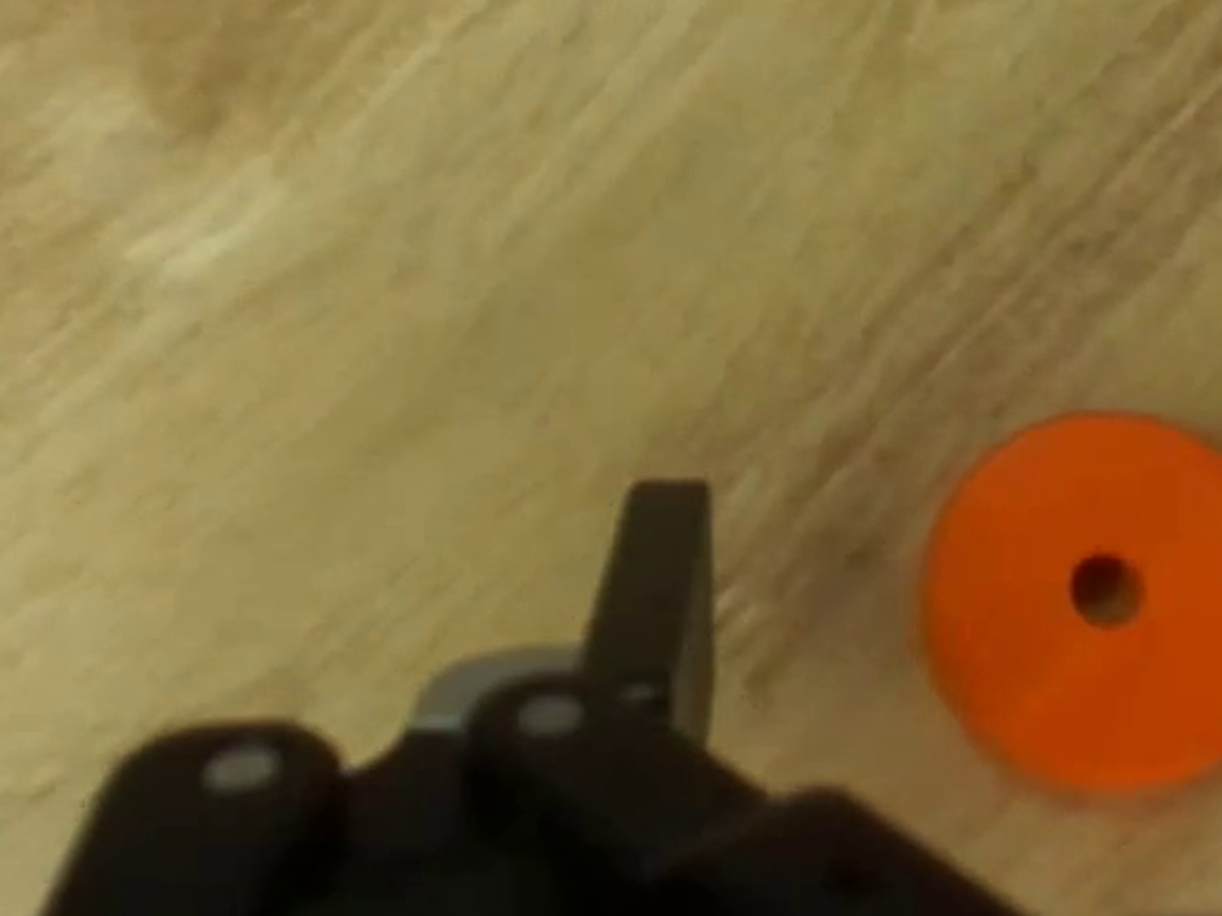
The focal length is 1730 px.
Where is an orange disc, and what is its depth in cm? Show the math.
Location: (1105, 563)
Edges: (1110, 413), (1110, 794)
Span in pixels = 794 - 413 = 381 px
Real span: about 3.7 cm
Distance = focal length * real span / span in pixels = 1730 * 3.7 / 381 = 16.8 cm
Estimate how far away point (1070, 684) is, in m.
0.169
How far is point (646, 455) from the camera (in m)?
0.183
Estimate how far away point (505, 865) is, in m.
0.111
